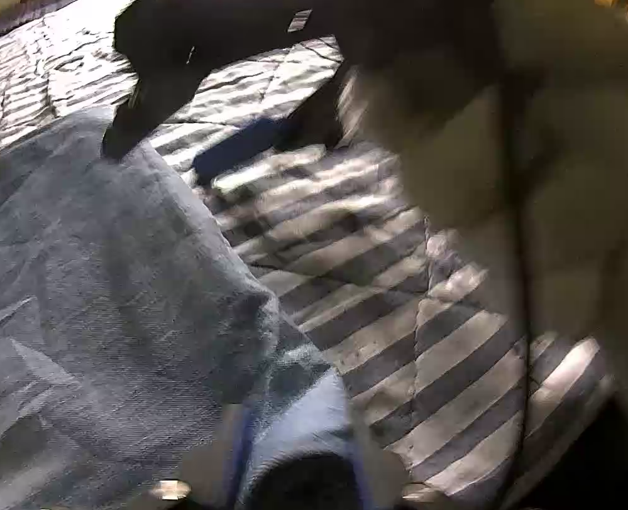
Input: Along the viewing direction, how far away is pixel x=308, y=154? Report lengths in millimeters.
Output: Approximately 230 mm
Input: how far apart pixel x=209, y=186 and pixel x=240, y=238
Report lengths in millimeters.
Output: Approximately 43 mm
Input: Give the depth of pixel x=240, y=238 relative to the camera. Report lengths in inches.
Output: Approximately 7.4 in
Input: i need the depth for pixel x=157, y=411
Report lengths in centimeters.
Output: Approximately 12.8 cm
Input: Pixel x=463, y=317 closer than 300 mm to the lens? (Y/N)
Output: Y
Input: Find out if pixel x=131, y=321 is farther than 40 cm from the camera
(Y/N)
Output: N
